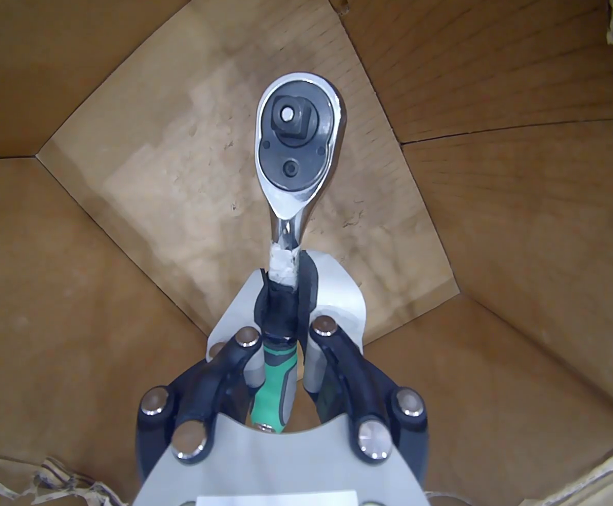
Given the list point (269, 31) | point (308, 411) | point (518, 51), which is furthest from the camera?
point (308, 411)

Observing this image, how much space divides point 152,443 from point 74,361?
10.5 centimetres

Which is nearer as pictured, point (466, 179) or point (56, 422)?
point (56, 422)

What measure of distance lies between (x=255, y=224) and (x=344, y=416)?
0.149m

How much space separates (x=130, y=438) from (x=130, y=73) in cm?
21.6

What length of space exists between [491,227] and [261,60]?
172 mm

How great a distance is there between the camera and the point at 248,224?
0.190m

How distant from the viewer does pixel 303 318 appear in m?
0.105

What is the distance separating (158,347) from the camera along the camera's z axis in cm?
17.3

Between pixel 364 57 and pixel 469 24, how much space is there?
0.083m

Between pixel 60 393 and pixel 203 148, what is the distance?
0.519ft

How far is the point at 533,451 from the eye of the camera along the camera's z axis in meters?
0.122

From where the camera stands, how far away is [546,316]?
14.2cm

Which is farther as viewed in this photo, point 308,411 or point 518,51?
point 308,411

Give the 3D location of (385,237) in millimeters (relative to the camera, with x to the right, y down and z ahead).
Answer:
(65, -12, 208)

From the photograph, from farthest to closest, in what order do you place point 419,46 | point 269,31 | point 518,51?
point 269,31 → point 419,46 → point 518,51

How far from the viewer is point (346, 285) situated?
10.2 cm

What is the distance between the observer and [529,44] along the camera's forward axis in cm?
6.9

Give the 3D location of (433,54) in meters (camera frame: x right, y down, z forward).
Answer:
(0.055, -0.085, 0.104)

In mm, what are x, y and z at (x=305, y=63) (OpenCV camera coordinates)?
(-1, -121, 155)

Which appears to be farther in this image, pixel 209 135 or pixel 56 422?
pixel 209 135

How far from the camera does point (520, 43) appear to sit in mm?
71

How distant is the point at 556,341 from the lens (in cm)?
14.5
